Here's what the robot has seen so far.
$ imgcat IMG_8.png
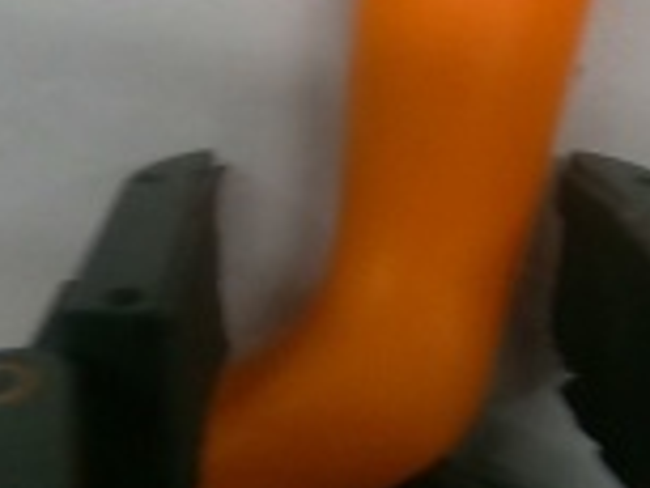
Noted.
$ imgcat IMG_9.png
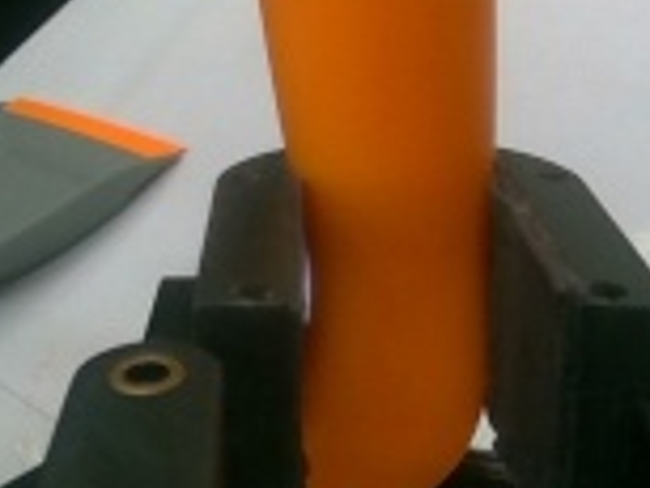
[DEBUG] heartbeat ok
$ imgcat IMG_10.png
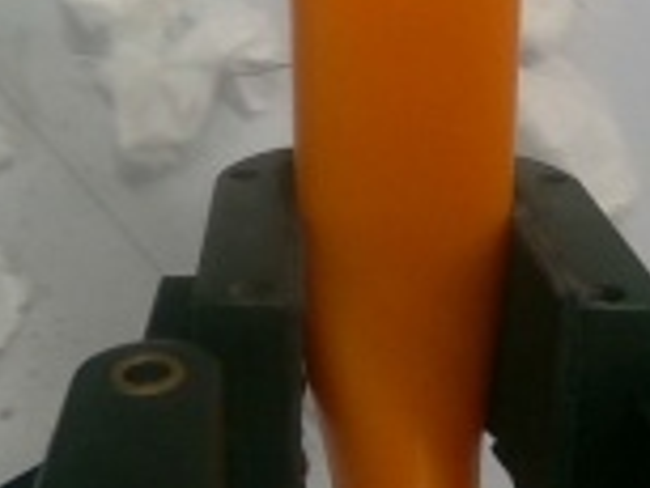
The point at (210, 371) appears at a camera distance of 7.3 centimeters.
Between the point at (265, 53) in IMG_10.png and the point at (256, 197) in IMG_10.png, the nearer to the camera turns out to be the point at (256, 197) in IMG_10.png.
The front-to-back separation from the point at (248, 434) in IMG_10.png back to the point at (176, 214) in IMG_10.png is 15.2 centimeters.
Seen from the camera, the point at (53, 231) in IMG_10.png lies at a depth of 22.7 centimeters.
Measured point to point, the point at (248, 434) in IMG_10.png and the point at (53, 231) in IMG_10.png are 16.1 centimeters apart.
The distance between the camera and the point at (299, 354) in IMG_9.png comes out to 7.8 centimeters.
